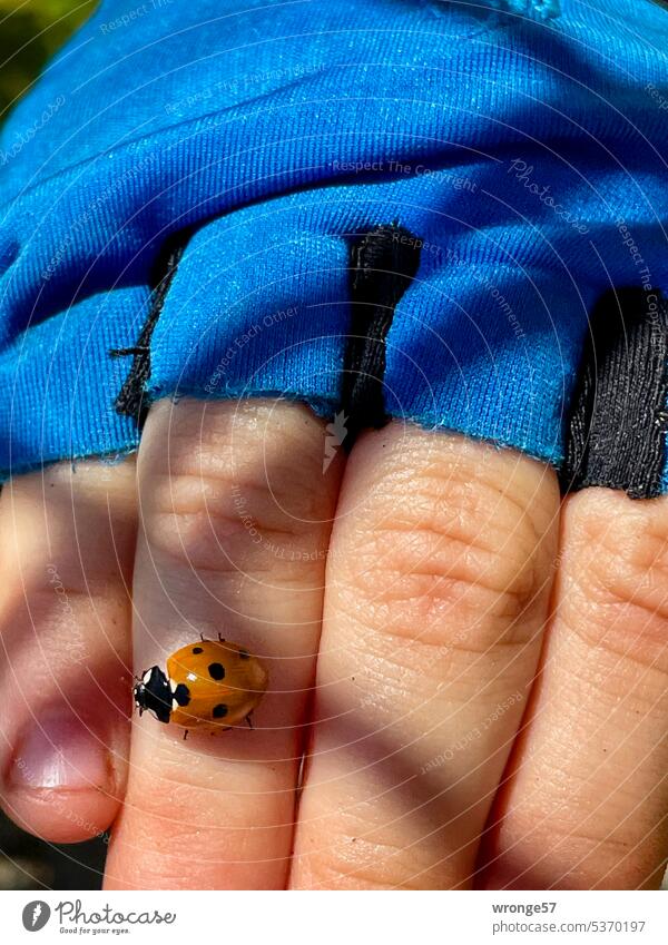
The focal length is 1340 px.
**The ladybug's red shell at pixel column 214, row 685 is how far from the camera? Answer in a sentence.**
From the viewpoint of this photo, the ladybug's red shell at pixel column 214, row 685 is 4.0 in away.

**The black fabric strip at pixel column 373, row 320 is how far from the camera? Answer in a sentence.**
From the viewpoint of this photo, the black fabric strip at pixel column 373, row 320 is 4.3 in away.

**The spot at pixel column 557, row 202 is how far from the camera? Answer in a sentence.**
From the viewpoint of this photo, the spot at pixel column 557, row 202 is 4.3 in away.

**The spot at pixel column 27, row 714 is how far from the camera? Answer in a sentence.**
From the viewpoint of this photo, the spot at pixel column 27, row 714 is 4.3 in away.

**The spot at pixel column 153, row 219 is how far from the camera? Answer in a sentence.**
From the viewpoint of this photo, the spot at pixel column 153, row 219 is 4.4 in away.

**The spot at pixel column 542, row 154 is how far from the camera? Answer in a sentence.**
From the viewpoint of this photo, the spot at pixel column 542, row 154 is 4.3 in away.

